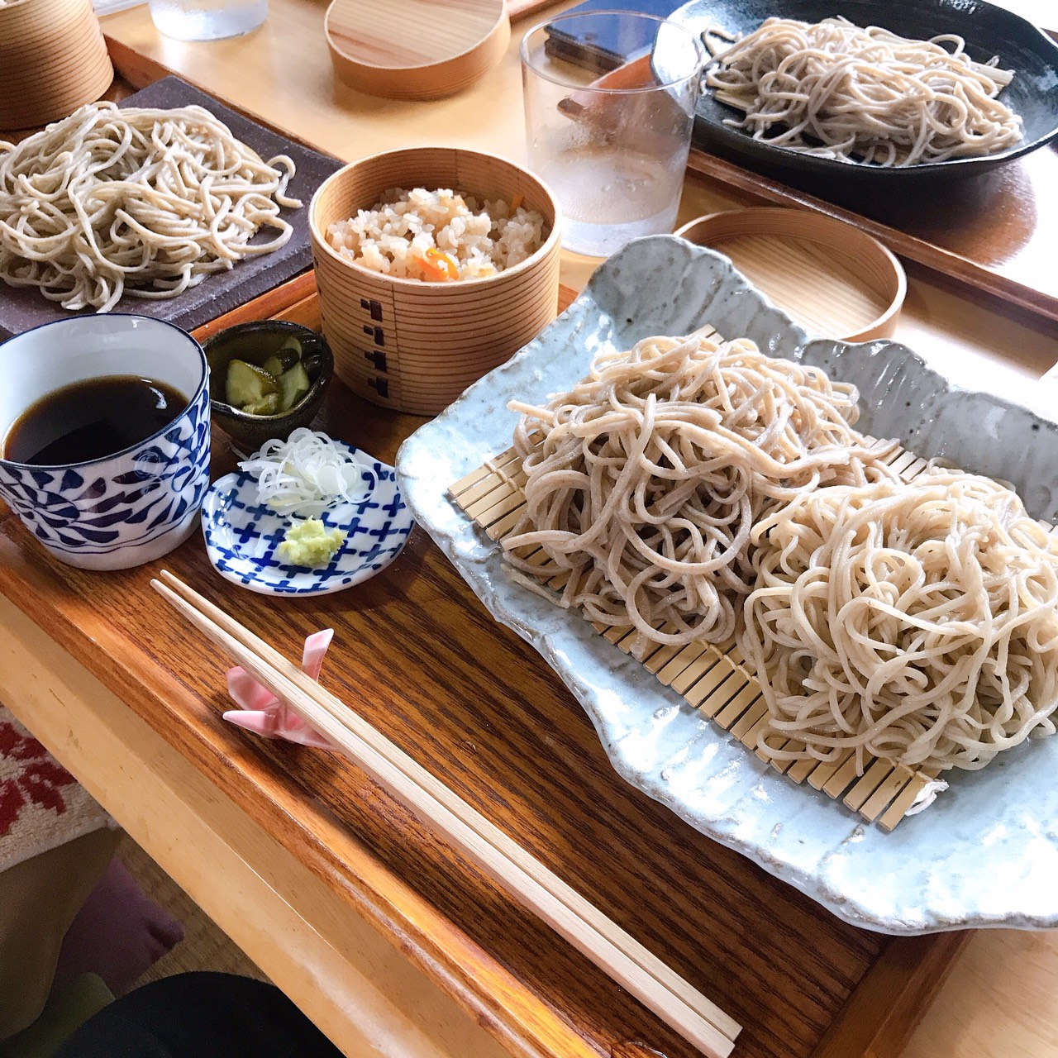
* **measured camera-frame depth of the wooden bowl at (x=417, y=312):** 56.4 cm
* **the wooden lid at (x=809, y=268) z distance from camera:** 66.8 cm
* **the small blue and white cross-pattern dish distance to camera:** 55.1 cm
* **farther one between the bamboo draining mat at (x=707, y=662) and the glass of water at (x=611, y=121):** the glass of water
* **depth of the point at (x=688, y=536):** 52.7 cm
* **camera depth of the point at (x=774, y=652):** 50.5 cm
